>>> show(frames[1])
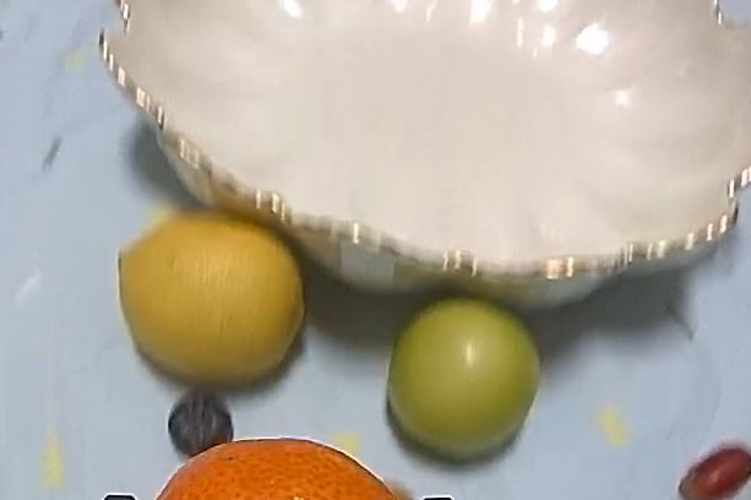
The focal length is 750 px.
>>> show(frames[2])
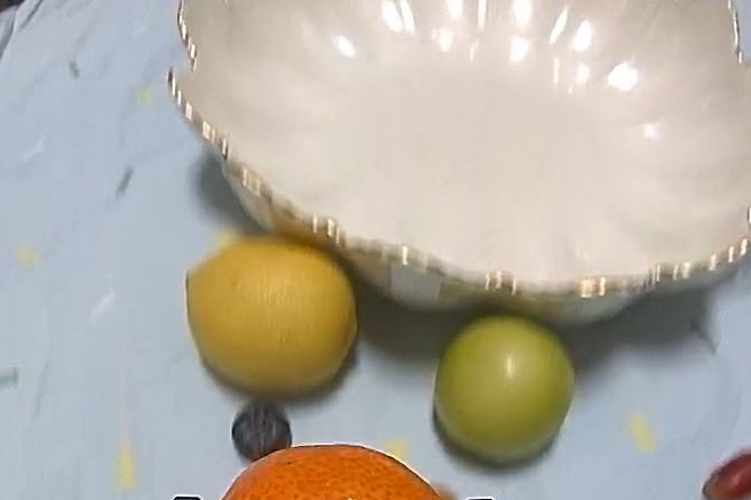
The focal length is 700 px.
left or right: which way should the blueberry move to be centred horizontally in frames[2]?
right
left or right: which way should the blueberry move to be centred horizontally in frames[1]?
right
